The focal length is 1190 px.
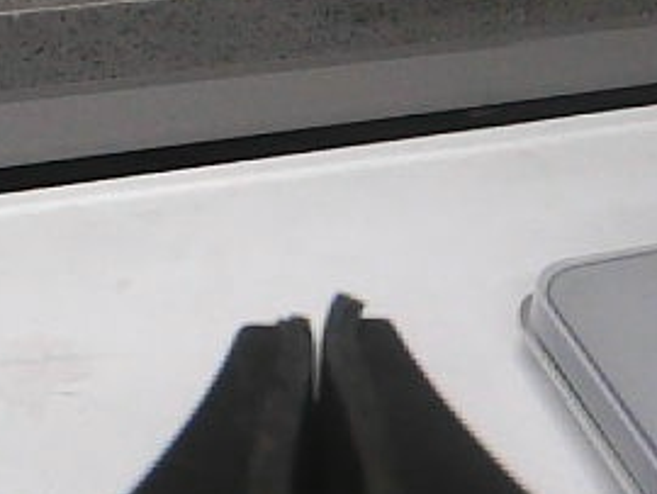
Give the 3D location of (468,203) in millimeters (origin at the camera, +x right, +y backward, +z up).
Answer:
(67, -573, 21)

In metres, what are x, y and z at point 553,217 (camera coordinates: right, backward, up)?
(0.106, -0.563, 0.014)

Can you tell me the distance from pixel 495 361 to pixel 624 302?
0.06 metres

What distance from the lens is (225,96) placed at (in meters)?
0.58

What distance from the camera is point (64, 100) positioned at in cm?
55.7

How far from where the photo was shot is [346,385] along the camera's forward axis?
10.7 centimetres

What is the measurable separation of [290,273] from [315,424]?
411 mm

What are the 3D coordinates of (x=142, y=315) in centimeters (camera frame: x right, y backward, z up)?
(-7.8, -50.3, -2.8)

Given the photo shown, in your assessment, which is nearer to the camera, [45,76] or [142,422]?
[142,422]

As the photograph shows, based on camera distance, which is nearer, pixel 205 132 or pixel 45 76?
pixel 45 76

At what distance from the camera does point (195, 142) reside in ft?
1.95

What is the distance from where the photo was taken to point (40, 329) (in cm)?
49.5

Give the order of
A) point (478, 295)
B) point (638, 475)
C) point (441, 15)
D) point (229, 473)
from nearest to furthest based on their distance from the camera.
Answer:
point (229, 473) < point (638, 475) < point (478, 295) < point (441, 15)

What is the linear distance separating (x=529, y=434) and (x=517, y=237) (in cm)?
12.3

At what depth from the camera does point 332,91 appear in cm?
59.7

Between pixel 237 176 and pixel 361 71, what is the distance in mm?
82

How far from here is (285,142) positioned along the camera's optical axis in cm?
60.9

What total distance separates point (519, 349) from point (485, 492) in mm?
409

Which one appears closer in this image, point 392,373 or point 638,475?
point 392,373

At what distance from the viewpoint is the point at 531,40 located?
0.61 meters

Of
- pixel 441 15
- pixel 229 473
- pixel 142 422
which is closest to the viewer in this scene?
pixel 229 473

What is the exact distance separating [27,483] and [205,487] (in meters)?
0.36

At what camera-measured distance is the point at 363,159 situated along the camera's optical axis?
1.980ft
